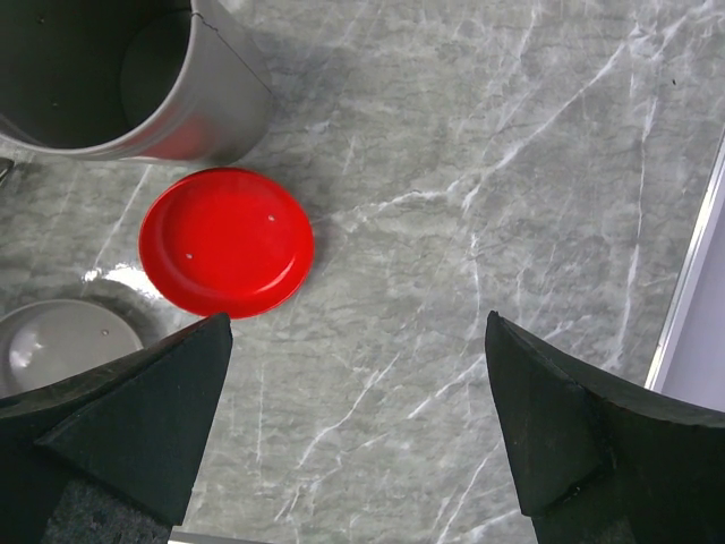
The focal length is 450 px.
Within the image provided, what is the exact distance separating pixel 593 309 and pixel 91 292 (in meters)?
0.40

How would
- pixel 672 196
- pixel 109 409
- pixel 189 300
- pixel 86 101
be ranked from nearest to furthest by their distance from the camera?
pixel 109 409 → pixel 86 101 → pixel 189 300 → pixel 672 196

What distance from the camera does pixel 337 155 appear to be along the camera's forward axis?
12.84 inches

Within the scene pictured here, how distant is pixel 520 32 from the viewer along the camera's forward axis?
314 millimetres

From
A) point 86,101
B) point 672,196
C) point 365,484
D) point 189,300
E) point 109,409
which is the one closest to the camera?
point 109,409

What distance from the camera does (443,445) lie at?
0.38 meters

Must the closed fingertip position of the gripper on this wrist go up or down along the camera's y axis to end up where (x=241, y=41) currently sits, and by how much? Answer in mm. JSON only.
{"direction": "up", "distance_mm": 144}

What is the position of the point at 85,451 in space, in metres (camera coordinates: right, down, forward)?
(-0.050, 0.032, 0.077)

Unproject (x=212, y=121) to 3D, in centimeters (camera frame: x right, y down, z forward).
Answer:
(-7.9, -7.4, 22.2)

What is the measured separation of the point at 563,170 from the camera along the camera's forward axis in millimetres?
334

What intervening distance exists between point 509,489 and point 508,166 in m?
0.28

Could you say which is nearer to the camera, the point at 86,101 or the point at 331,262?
the point at 86,101

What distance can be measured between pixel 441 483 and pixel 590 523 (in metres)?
0.34

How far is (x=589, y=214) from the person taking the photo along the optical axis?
34.1 cm

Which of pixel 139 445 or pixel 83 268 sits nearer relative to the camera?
pixel 139 445

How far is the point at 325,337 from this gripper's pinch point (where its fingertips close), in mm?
209

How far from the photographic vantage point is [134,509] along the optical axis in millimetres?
92

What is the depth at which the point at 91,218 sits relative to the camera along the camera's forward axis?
0.33 meters

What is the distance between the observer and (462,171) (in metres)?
0.33

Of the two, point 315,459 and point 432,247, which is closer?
point 432,247

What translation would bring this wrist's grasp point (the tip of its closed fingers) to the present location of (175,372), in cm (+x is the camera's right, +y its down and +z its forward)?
(-4.3, 0.7, -3.9)

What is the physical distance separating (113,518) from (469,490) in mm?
359

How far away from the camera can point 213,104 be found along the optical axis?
0.686 feet

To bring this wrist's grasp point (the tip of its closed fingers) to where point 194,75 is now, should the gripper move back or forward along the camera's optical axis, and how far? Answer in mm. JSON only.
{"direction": "forward", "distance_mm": 26}

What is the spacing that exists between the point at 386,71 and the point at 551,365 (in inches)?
10.77

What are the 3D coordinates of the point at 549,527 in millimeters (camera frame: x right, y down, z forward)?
(38, 55, 94)
